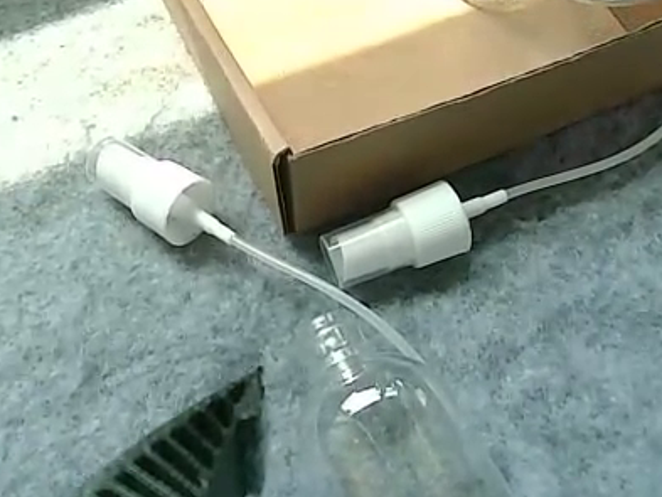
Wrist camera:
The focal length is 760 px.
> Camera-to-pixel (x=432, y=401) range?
Somewhere near 8.5 in.
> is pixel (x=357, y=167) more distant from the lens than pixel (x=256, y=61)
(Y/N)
N.
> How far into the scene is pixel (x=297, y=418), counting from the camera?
8.5 in, roughly.
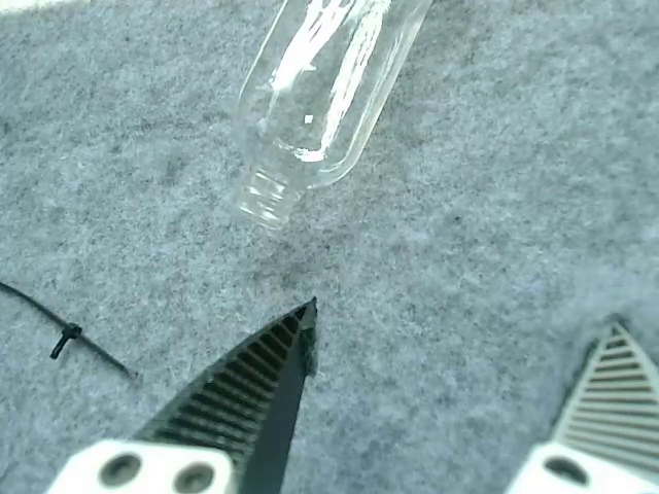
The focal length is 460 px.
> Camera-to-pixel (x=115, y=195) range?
Somewhere near 7.4 in.
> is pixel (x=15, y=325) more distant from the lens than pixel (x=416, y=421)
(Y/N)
Y.
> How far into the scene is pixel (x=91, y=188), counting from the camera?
7.6 in, roughly.
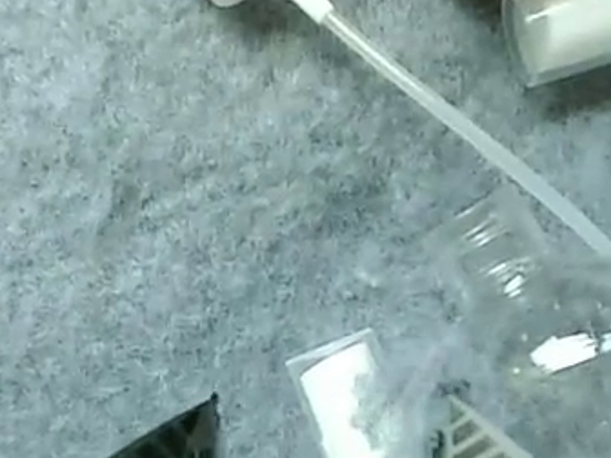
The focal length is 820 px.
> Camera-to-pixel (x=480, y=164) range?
Somewhere near 6.3 in.
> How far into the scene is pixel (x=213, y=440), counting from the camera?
5.0 in, roughly.
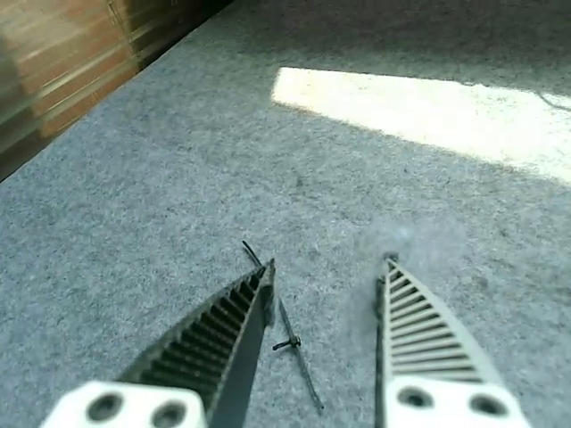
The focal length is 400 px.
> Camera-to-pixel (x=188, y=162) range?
Somewhere near 13.1 in.
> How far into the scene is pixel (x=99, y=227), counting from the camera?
12.1 in, roughly.
